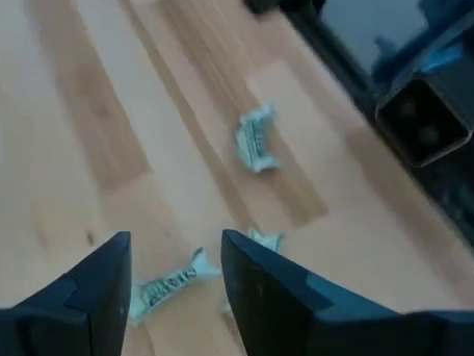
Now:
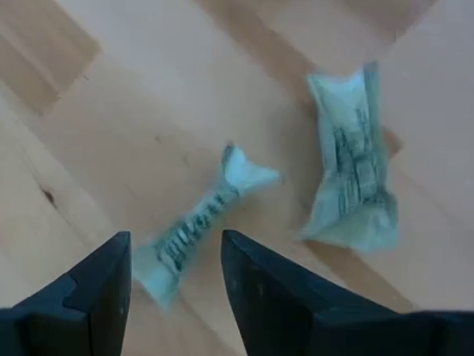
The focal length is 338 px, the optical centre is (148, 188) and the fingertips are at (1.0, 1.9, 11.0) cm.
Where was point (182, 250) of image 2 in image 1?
[157, 295]
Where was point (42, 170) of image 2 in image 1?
[94, 223]
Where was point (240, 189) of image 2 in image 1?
[197, 273]
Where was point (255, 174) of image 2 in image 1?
[207, 268]
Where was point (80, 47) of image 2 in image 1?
[142, 164]
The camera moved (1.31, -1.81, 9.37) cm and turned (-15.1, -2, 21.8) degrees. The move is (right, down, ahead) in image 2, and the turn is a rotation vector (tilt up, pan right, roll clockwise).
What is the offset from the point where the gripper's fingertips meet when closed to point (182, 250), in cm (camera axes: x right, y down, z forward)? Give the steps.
Match in image 1: (157, 295)
Lens distortion: small
Without the rotation = (157, 295) rotated by (15.1, 2, -21.8) degrees = (189, 192)
Shift in y = 192 - 250 = -58 px
Pixels from centre = 192 - 188 = 4 px
Depth = (focal length · move down - pixels from centre · move ahead) / shift = (338 · (-1.81) - 4 · 9.37) / (-58) = (-611.78 - 37.48) / (-58) = -649.26 / (-58) = 11.2 cm
Right of the camera = (x - centre x) · depth / focal length = (182 - 148) · 11.2 / 338 = 1.1 cm
Down from the camera = (y - centre y) · depth / focal length = (250 - 188) · 11.2 / 338 = 2.1 cm
From the fingertips = (right, down, depth) - fingertips = (1.1, 2.1, 11.2) - (1.0, 1.9, 11.0) = (0.1, 0.2, 0.2) cm
Is that point where the fingertips would close? yes
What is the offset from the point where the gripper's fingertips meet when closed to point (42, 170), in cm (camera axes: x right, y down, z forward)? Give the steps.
Match in image 1: (94, 223)
Lens distortion: small
Without the rotation = (94, 223) rotated by (15.1, 2, -21.8) degrees = (106, 151)
Shift in x = 106 - 42 = 64 px
Pixels from centre = 106 - 148 = -42 px
Depth = (focal length · move right - pixels from centre · move ahead) / shift = (338 · 1.31 - (-42) · 9.37) / 64 = (442.78 - (-393.54)) / 64 = 836.32 / 64 = 13.1 cm
Right of the camera = (x - centre x) · depth / focal length = (42 - 148) · 13.1 / 338 = -4.1 cm
Down from the camera = (y - centre y) · depth / focal length = (170 - 188) · 13.1 / 338 = -0.7 cm
From the fingertips = (right, down, depth) - fingertips = (-4.1, -0.7, 13.1) - (1.0, 1.9, 11.0) = (-5.1, -2.6, 2.1) cm
Is that point where the fingertips would close? no
